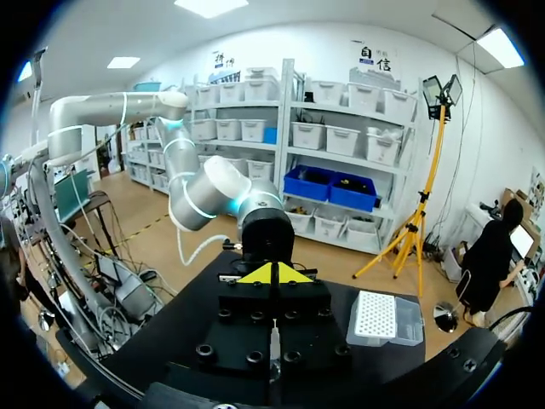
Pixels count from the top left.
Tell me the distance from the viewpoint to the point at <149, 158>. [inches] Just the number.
101.3

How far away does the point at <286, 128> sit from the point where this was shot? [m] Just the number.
1.504

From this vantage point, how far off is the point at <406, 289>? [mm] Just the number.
1206

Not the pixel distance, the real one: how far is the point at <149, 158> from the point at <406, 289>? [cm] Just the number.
407.6

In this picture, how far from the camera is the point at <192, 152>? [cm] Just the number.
43.6

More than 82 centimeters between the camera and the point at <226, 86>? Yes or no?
Yes

